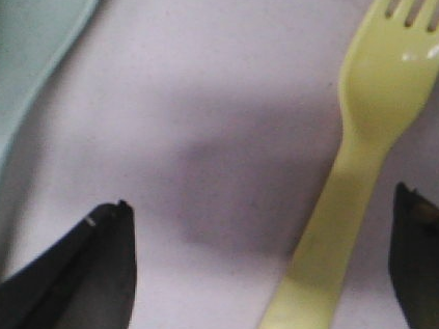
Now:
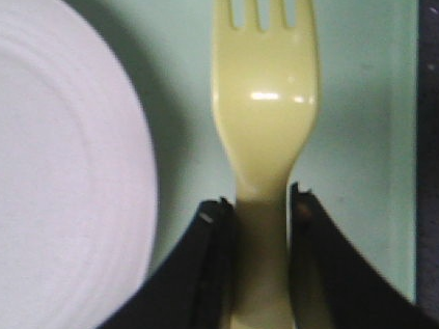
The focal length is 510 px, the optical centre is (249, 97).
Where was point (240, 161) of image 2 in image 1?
moved
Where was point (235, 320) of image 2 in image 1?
moved
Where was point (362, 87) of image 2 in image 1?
out of view
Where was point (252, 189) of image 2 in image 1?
moved
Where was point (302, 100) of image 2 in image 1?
moved
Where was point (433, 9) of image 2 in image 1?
out of view
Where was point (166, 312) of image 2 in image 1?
on the gripper
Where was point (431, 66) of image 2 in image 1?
out of view
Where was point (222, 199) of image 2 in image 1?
on the gripper
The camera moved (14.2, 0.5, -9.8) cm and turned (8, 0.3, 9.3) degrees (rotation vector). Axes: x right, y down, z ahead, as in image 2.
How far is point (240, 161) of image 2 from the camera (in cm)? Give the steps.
In image 1: it moved, so can't triangulate
Estimated depth ≈ 11.2 cm
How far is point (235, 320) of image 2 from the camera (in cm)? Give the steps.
In image 1: it moved, so can't triangulate
Estimated depth ≈ 10.6 cm
